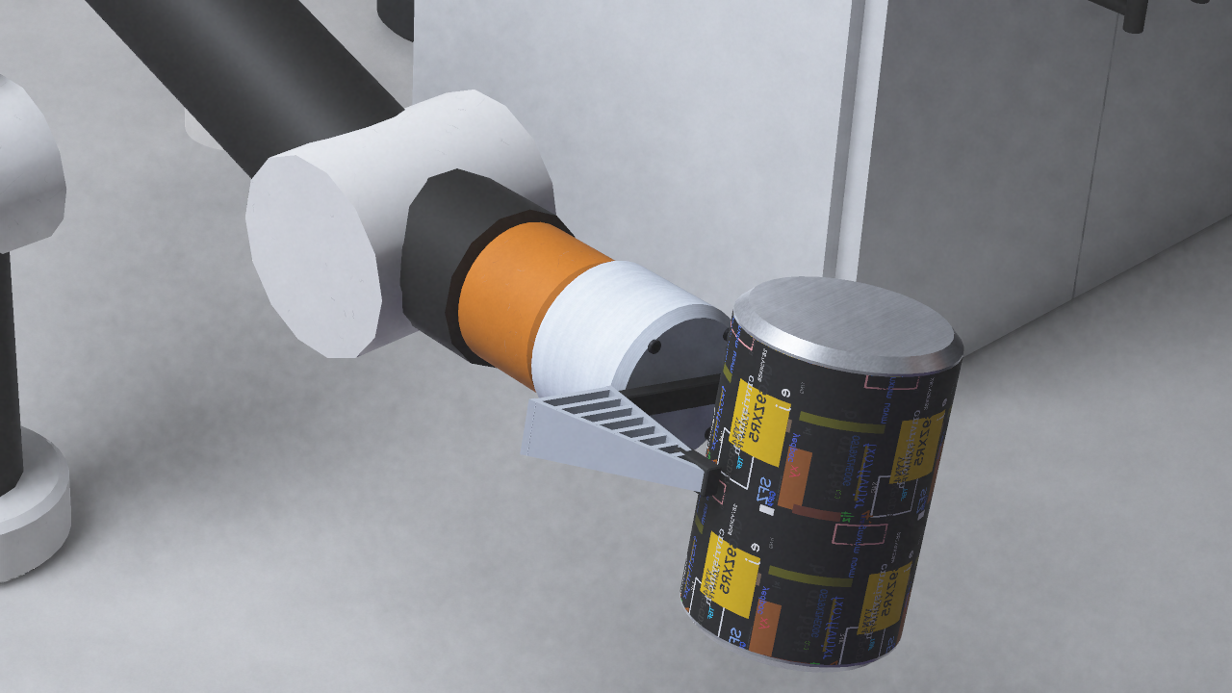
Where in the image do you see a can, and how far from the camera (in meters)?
[820, 472], 0.893 meters

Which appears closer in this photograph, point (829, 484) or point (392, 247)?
point (829, 484)

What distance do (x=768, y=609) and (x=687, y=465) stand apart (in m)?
0.05

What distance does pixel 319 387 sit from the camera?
154.5 cm

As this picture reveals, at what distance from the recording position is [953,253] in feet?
5.08

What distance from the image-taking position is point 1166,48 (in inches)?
63.80

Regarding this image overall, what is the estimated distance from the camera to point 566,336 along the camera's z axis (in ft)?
3.21

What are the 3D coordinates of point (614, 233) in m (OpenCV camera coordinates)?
(-0.001, -0.063, 1.603)

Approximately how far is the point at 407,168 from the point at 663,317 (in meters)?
0.14

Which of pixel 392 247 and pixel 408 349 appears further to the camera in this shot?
pixel 408 349

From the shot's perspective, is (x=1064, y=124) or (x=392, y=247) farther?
(x=1064, y=124)

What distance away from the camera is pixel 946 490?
4.903 feet

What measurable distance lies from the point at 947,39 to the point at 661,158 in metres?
0.18

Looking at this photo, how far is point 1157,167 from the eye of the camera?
1.67 meters

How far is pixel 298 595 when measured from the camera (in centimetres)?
138.8

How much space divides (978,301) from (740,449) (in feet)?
2.31

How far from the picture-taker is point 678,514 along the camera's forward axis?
146.3 cm

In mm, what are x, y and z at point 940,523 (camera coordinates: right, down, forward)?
(165, 90, 1469)
